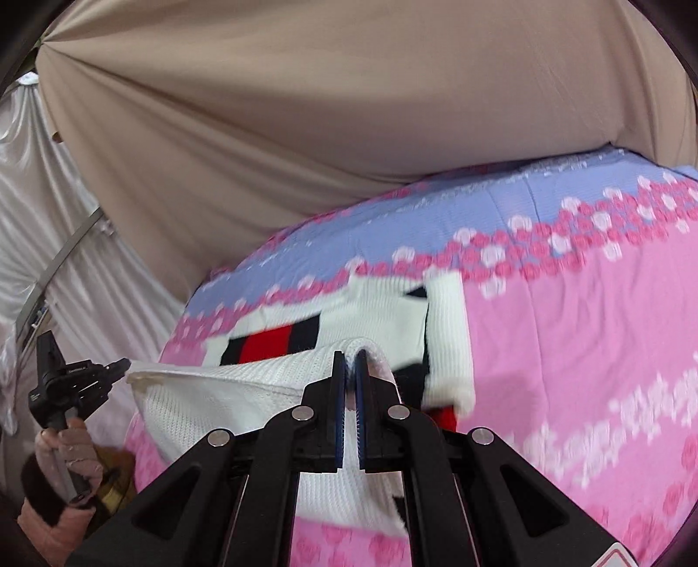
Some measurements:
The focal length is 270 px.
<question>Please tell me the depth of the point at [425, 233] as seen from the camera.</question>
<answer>0.436 m</answer>
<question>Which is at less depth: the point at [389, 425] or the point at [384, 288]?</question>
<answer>The point at [389, 425]</answer>
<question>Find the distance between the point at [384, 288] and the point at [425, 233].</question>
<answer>0.144 m</answer>
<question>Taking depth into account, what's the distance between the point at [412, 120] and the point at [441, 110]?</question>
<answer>0.055 m</answer>
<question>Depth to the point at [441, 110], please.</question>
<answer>0.349 m</answer>
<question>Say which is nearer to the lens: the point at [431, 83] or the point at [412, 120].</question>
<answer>The point at [431, 83]</answer>
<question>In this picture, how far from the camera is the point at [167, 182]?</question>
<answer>0.564 m</answer>
